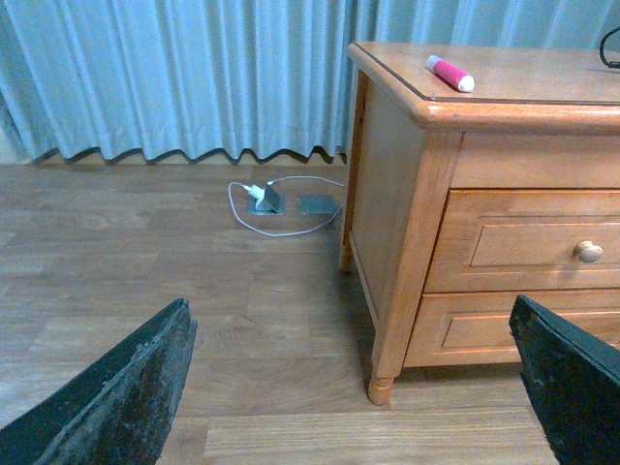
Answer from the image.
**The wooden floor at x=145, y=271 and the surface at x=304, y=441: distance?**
57.4 cm

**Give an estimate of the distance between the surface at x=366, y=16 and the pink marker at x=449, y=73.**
97.6 cm

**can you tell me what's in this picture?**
a wooden cabinet with drawers and a pink and white cylindrical item on top stands on a wood-look floor, with a light blue curtain and a white cable behind it and dark gripper fingers at the bottom corners.

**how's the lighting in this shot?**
bright and even

